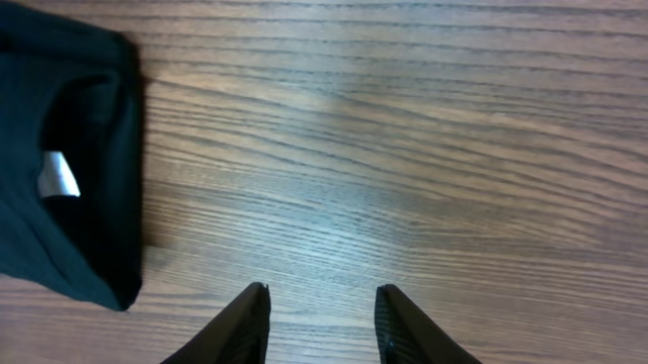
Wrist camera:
Vertical direction of the black garment located at [71, 95] from the small white tag in the frame: up
To line up with the gripper, the small white tag should be shifted sideways, as seen in the image, to the right.
For horizontal centring in the image, the black garment located at [71, 95] has to move to the right.
